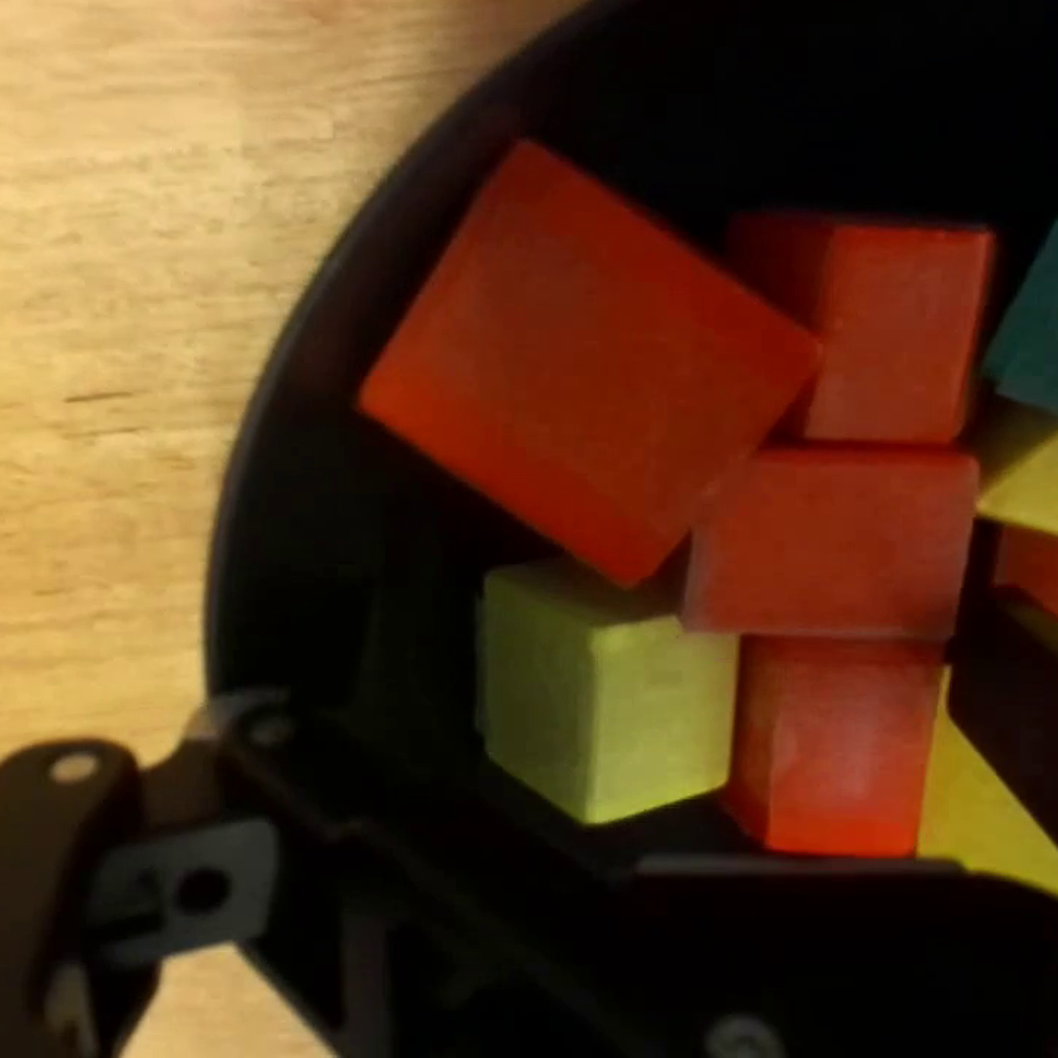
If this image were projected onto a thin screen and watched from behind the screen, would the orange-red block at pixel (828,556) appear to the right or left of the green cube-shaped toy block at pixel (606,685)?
left
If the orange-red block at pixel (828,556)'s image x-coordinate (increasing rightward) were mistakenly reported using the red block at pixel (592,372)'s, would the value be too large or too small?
too small
